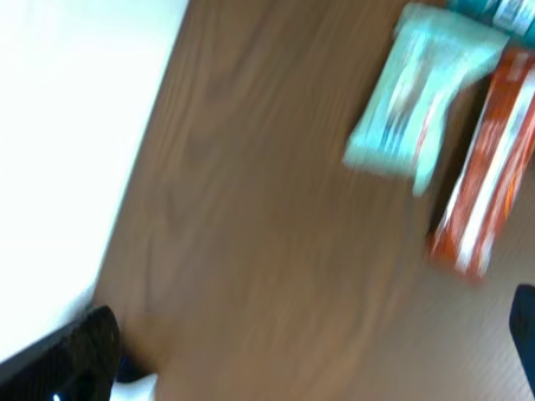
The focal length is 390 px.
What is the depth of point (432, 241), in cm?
33.1
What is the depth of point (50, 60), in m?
0.317
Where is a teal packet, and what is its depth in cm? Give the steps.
Location: (446, 47)
Edge pixels: (392, 174), (459, 15)
Span in pixels = sqrt((459 - 392)**2 + (174 - 15)**2) = 173 px
Physical span ~ 13.8 cm
Distance = focal length * physical span / span in pixels = 390 * 13.8 / 173 = 31.1 cm
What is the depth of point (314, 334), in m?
0.397
